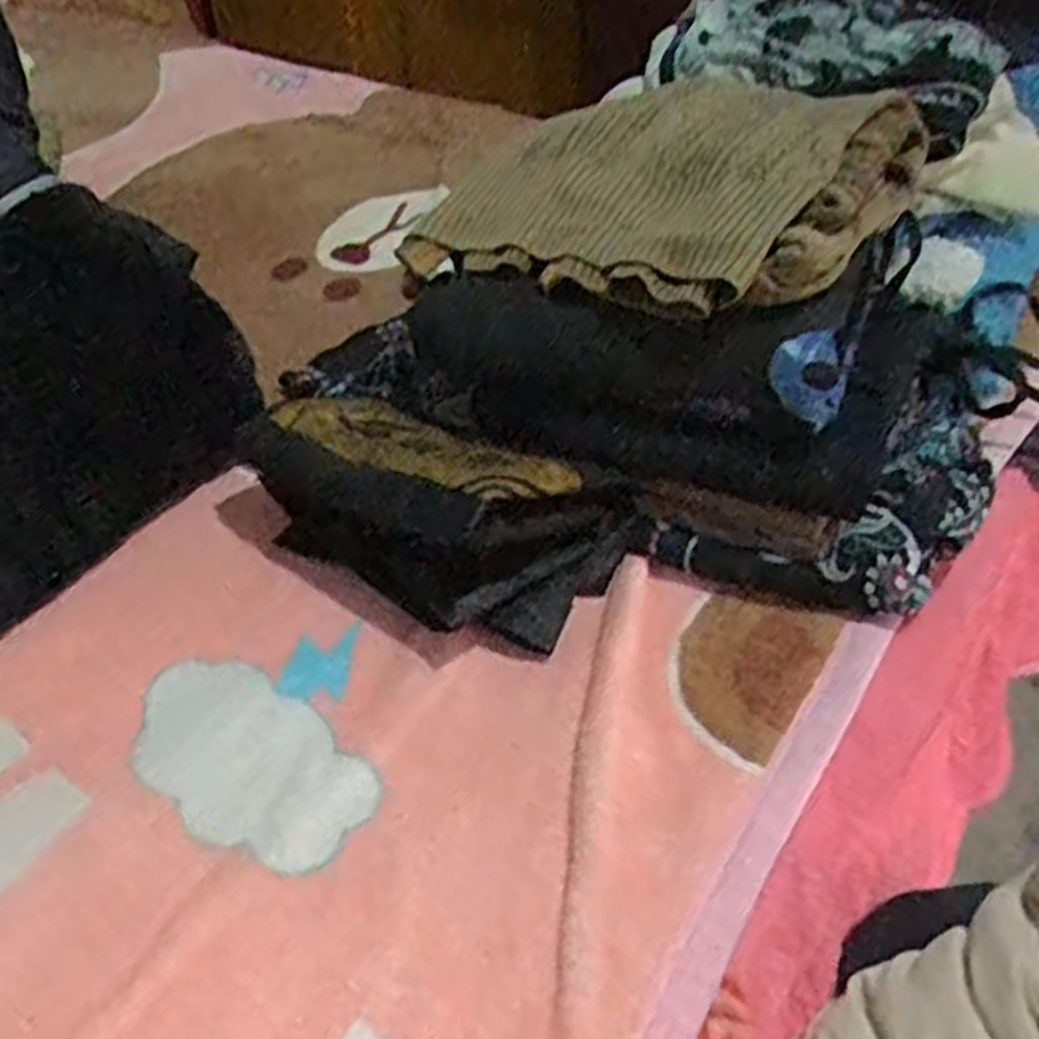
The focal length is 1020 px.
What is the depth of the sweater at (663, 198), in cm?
52.9
